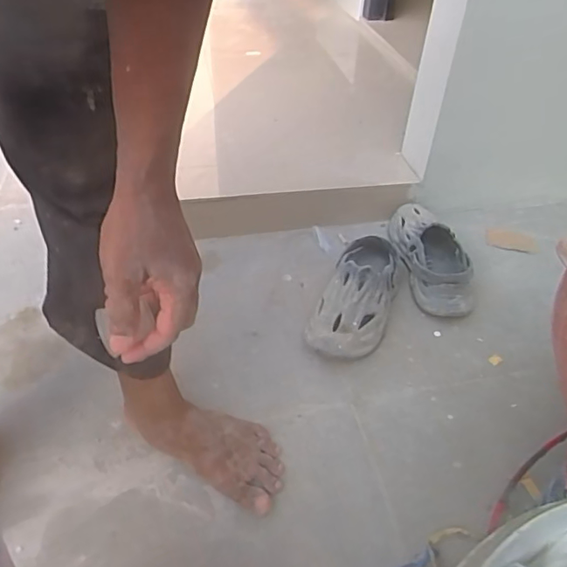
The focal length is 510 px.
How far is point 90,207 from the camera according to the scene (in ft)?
1.667

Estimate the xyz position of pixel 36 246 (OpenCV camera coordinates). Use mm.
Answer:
(-470, -71, 988)

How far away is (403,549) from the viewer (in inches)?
23.91

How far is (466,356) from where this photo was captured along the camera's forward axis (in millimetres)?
805

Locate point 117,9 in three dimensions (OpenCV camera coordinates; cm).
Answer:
(-10.7, -17.8, 32.4)

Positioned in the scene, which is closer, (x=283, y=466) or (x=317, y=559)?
(x=317, y=559)

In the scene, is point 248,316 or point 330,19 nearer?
point 248,316

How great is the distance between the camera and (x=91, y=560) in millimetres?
597

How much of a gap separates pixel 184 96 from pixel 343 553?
524 mm

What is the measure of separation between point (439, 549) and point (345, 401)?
21.9 cm

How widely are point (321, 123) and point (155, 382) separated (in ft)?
2.731

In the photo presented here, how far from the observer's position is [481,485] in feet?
2.174

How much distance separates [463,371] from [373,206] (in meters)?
0.463

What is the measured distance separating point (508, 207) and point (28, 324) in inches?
39.55

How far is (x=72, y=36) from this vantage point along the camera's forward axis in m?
0.422

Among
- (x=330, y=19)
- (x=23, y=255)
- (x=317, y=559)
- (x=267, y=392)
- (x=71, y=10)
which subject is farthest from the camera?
(x=330, y=19)

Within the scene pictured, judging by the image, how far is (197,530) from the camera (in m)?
0.618

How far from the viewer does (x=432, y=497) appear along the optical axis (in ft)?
2.150

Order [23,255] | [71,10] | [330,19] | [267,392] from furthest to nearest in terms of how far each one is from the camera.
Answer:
[330,19] > [23,255] > [267,392] > [71,10]

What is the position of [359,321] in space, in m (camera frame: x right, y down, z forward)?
(0.118, 0.059, 0.786)

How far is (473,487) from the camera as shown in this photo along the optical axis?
664mm

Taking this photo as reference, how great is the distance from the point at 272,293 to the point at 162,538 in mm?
411

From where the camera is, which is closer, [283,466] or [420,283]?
[283,466]
